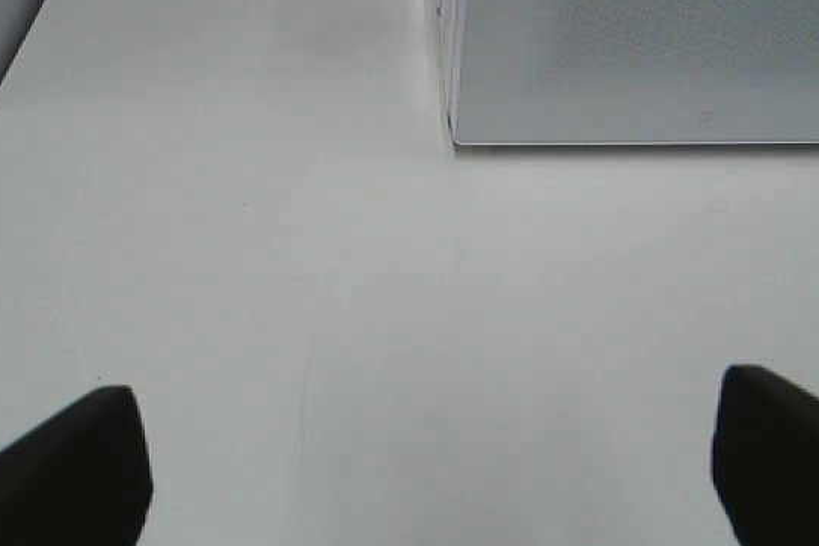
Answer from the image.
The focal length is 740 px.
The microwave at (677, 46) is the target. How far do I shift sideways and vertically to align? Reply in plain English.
6.3 inches right and 1.6 inches up.

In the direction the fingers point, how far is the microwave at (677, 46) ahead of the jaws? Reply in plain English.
The microwave at (677, 46) is 15.4 inches ahead.

